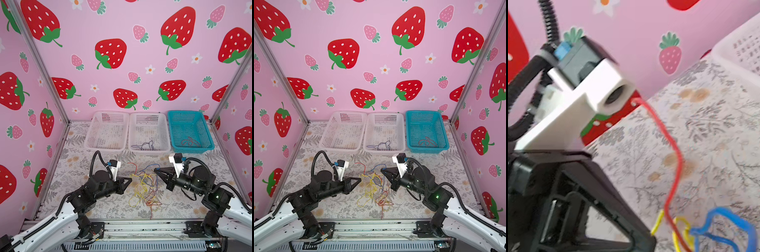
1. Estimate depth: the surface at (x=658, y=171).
55.8 centimeters
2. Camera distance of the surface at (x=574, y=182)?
23.7 centimeters
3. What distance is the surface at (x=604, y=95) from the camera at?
23.1 centimeters
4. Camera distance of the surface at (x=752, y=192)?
43.4 centimeters
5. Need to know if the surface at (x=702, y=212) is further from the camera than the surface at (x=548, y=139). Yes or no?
yes
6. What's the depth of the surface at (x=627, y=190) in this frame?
56.2 centimeters
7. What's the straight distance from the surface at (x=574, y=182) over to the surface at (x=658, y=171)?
33.3 centimeters
